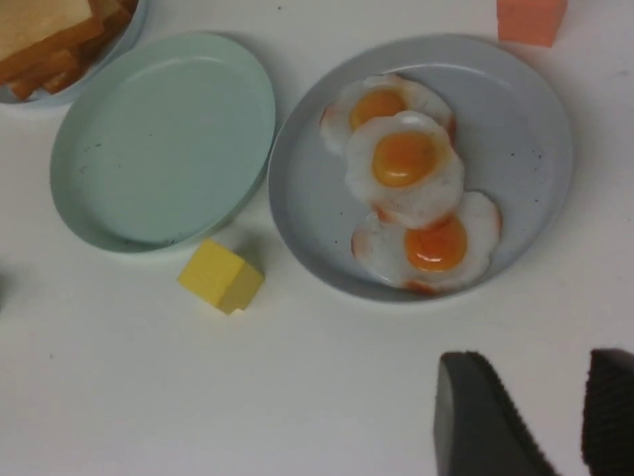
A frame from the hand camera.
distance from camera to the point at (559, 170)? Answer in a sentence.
It's roughly 36.7 cm from the lens.
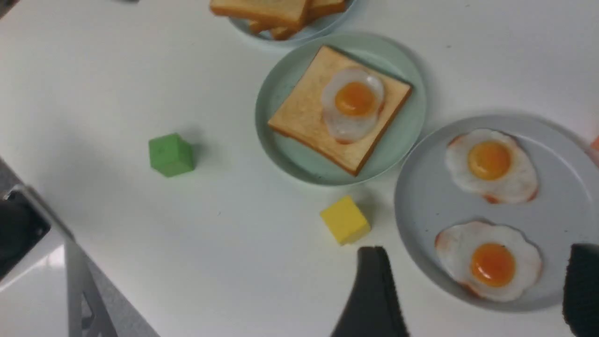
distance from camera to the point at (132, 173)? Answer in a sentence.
It's roughly 51.4 cm from the lens.
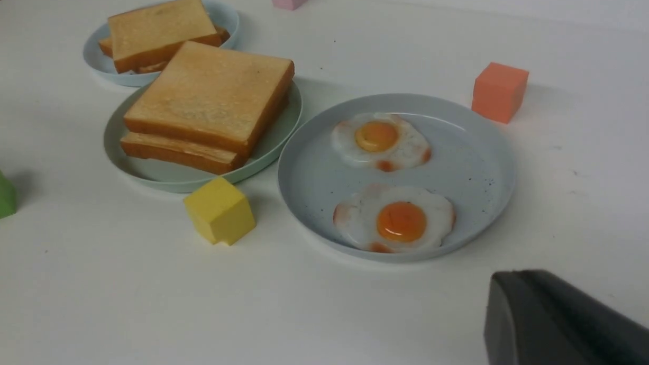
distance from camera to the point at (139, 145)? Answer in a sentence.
It's roughly 44.1 cm from the lens.
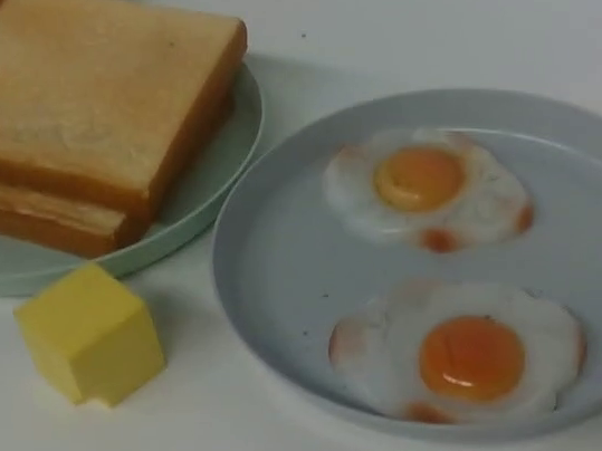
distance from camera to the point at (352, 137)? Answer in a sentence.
It's roughly 45.2 cm from the lens.
